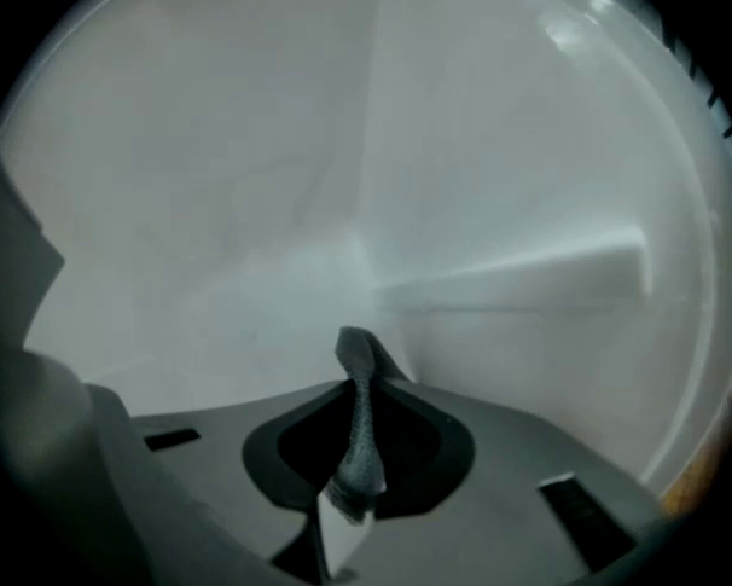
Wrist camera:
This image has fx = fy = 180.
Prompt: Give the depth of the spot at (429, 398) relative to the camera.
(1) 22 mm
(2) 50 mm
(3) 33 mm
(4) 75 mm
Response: (4) 75 mm

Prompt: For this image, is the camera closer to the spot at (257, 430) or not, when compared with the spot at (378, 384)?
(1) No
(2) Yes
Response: (2) Yes

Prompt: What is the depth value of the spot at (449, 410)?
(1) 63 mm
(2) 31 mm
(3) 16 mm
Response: (1) 63 mm

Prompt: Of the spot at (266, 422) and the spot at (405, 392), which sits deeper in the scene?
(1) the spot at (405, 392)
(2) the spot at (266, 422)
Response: (1) the spot at (405, 392)

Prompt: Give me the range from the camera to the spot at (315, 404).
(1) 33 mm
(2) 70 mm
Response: (2) 70 mm

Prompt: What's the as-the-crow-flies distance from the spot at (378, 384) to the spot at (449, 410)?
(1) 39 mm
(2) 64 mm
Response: (1) 39 mm

